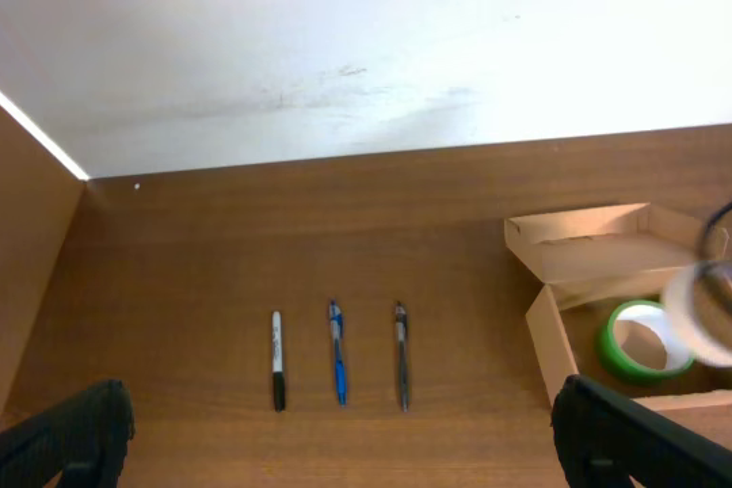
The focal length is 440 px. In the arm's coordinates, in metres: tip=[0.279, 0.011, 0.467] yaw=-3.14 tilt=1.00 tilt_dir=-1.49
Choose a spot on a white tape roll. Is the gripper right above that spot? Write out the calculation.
White tape roll: pixel (709, 351)
Going straight down, the gripper lands at: (398, 486)
Error right in the image ≈ 0.285 m
Error up in the image ≈ 0.100 m
Image right, in the arm's axes = (cos(yaw), sin(yaw)) = (cos(-3.14), sin(-3.14)) = (-1.000, -0.002)
Image up, in the arm's axes = (-sin(yaw), cos(yaw)) = (0.002, -1.000)
Move = error right × image right + error up × image up = 0.285 × (-1.000, -0.002) + 0.100 × (0.002, -1.000) = (-0.285, -0.101) m
New position = tip + move = (0.279, 0.011) + (-0.285, -0.101) = (-0.006, -0.090) m
Distance to move = √((-0.285)² + (-0.101)²) = 0.302 m
Lined up (within 0.02 m)? 0.302 ≥ 0.02, so no
